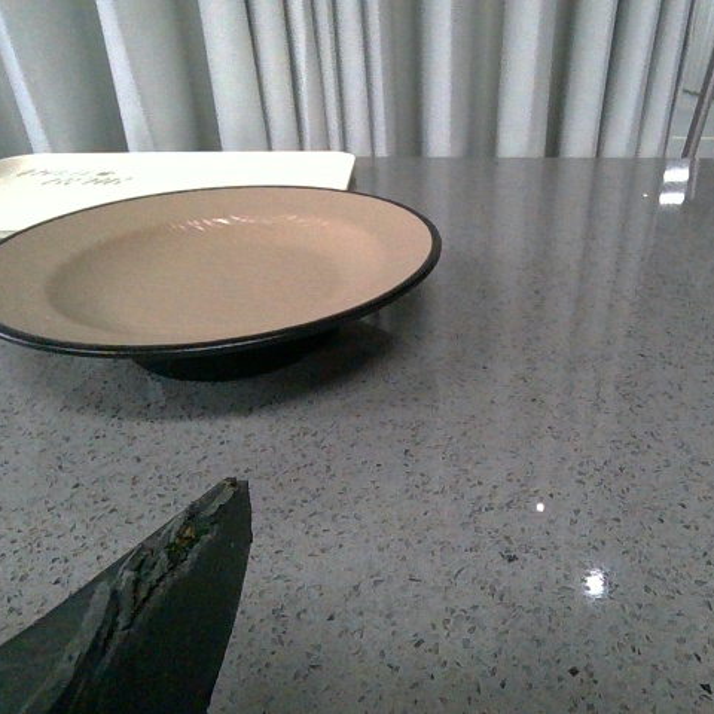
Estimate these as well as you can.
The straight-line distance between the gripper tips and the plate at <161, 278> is 294 mm.
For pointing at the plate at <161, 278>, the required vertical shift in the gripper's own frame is down.
